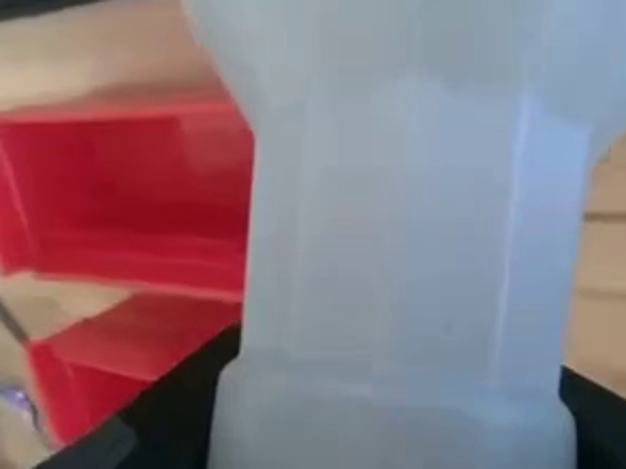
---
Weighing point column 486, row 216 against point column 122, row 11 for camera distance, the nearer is point column 486, row 216.
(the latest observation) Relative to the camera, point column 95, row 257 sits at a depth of 418 millimeters.
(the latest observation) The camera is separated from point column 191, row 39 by 419 millimeters.
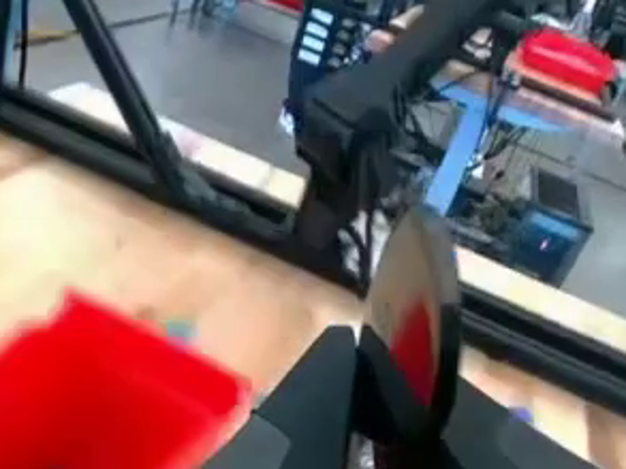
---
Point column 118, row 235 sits 576 millimeters from the camera.
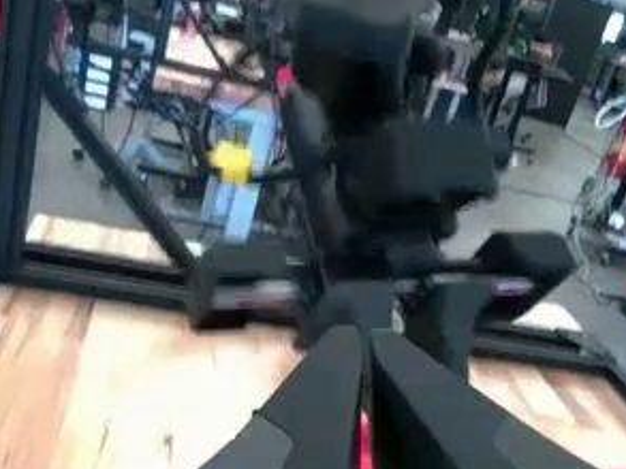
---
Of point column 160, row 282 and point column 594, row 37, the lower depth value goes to point column 160, row 282.
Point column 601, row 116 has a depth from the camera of 5301 millimeters.
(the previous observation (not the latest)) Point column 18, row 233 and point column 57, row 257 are 39 millimeters apart.
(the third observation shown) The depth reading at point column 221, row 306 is 296 millimeters.
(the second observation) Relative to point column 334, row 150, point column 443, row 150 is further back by 1741 millimeters.
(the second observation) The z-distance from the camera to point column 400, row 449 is 83 millimeters.
